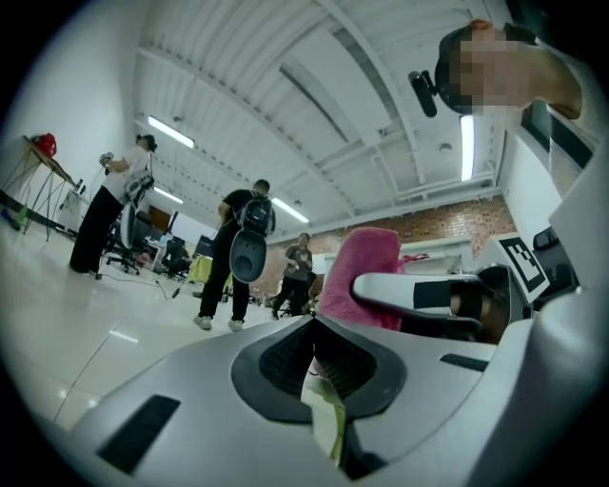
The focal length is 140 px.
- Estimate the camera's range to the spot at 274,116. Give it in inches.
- 72.8 inches.
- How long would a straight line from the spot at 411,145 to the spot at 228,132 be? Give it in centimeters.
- 319.2 centimeters.
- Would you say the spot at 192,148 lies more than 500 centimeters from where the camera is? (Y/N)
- N.
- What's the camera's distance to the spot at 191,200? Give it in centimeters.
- 457.5 centimeters.
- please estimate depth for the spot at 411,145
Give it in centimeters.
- 170.6 centimeters.
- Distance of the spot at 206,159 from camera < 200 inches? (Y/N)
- Y.
